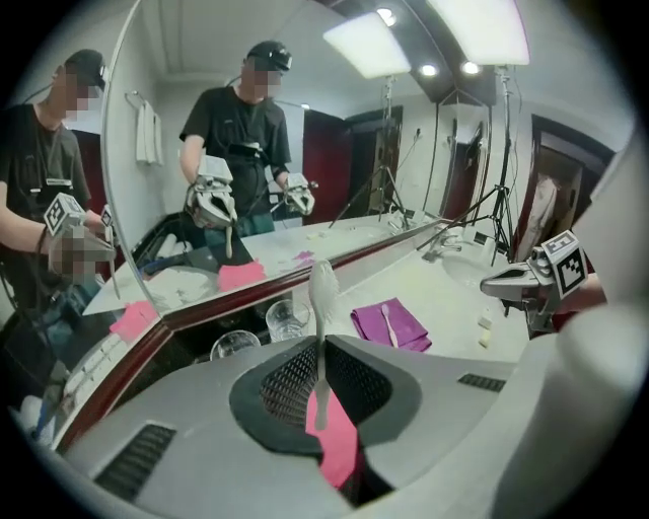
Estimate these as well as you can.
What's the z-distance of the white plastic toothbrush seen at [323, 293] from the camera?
Approximately 4.2in

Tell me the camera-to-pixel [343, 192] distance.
Approximately 79.3in

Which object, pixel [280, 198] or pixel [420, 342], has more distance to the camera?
Pixel [280, 198]

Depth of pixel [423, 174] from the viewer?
Approximately 46.8in

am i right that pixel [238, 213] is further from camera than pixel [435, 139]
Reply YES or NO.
NO

